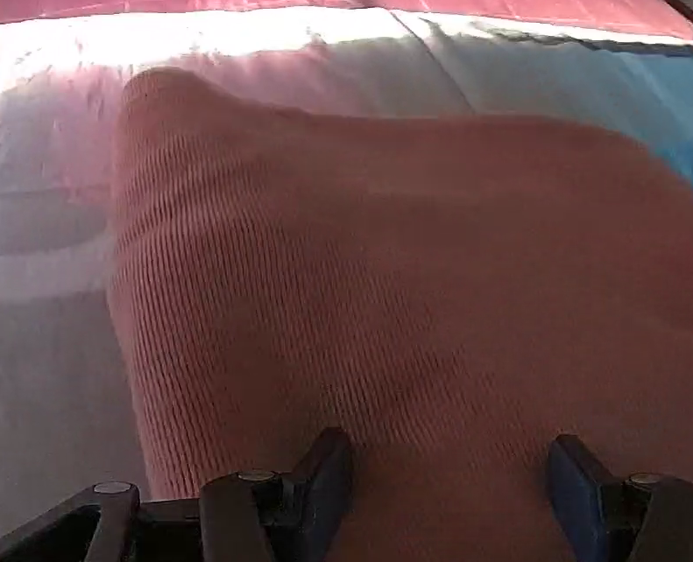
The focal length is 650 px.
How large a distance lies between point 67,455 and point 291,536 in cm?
10.6

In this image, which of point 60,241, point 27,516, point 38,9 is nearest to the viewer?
point 27,516

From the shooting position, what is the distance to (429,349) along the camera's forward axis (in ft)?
0.557

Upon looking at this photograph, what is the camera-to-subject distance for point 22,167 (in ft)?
0.849

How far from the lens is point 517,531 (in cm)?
13.8

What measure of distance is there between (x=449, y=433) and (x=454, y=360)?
22 mm

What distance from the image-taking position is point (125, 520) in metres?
0.088

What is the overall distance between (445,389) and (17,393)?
0.434 ft

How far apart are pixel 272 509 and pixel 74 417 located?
108mm

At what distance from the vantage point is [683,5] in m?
3.008

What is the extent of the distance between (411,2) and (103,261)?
0.874 metres

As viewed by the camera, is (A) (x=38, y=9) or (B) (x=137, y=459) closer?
(B) (x=137, y=459)

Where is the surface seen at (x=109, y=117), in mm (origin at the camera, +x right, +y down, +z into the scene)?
(-115, -77, 292)

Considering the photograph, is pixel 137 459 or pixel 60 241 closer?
pixel 137 459

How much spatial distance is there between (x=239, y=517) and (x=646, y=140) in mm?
327

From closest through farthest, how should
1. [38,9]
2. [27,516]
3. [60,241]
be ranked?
[27,516], [60,241], [38,9]

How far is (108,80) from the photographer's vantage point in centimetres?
31.6

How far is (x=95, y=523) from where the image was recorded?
0.292 ft

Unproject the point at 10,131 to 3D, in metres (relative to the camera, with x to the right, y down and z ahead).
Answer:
(-0.161, -0.070, 0.275)

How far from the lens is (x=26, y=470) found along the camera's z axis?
170mm

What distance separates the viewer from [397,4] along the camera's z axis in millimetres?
950

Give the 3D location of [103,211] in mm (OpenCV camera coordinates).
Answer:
(-97, -28, 247)
